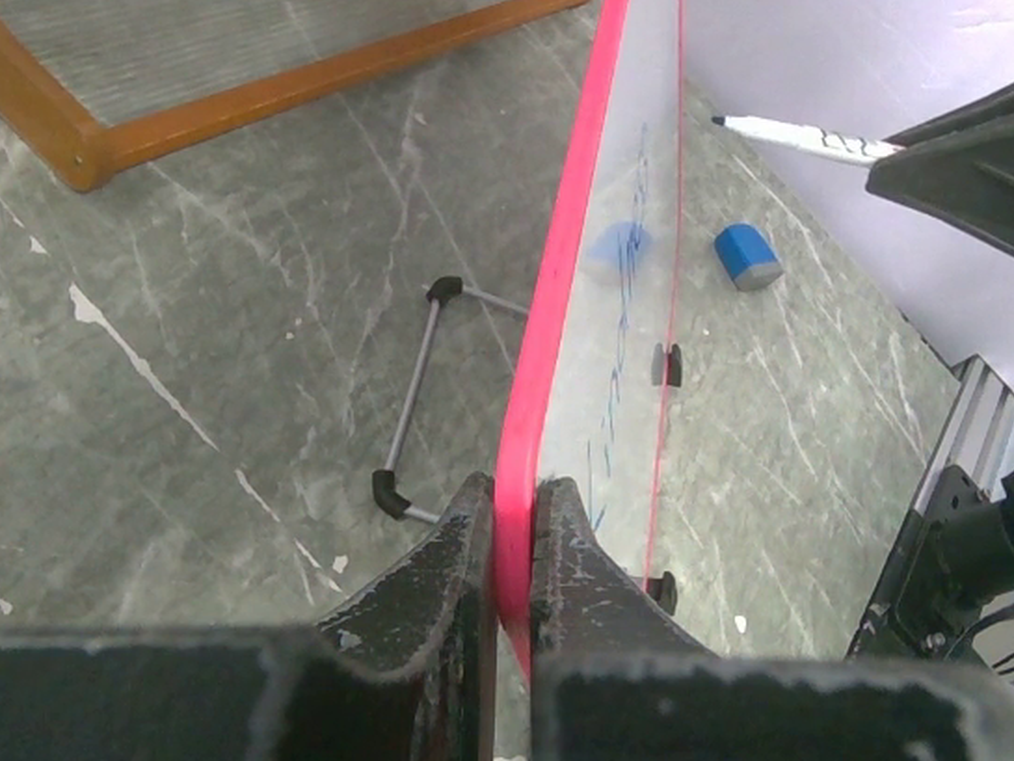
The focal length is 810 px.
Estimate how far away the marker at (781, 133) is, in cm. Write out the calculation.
Real span ≈ 6.5 cm
Endpoints: (713, 119), (882, 156)
Apparent span = √((882 − 713)² + (156 − 119)²) = 173 px
Distance = focal length × real span ÷ apparent span = 810 × 6.5 ÷ 173 = 30.4 cm
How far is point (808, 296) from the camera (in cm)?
69.7
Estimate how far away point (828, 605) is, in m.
0.53
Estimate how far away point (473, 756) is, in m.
0.07
